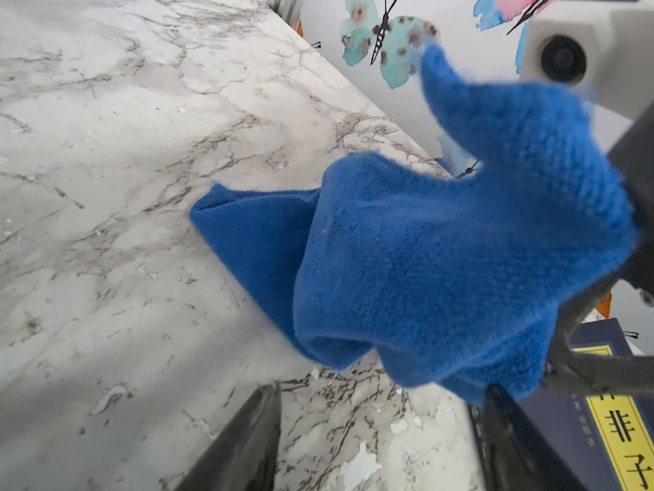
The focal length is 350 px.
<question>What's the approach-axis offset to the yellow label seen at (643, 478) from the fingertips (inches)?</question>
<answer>1.9 in or so.</answer>
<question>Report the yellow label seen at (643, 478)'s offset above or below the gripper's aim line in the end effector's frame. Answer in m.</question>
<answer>It's 0.135 m down.</answer>
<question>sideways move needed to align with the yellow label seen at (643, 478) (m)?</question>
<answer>0.155 m to the right, more or less.</answer>
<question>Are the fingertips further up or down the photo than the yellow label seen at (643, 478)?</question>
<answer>In the photo, the fingertips appear further up.</answer>
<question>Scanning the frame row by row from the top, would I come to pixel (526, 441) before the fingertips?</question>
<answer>No.</answer>
